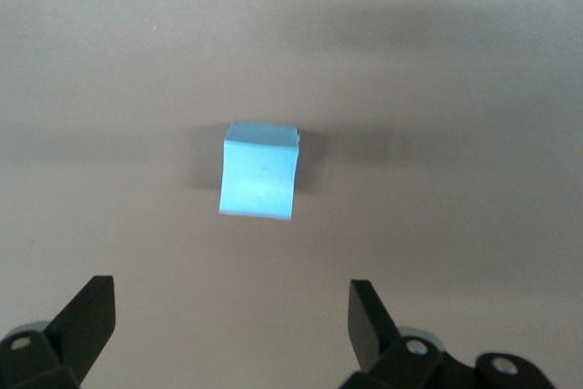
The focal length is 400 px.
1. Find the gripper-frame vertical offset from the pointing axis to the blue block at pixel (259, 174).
up: 0.031 meters
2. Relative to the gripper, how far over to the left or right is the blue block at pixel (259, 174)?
right: 0.012 meters
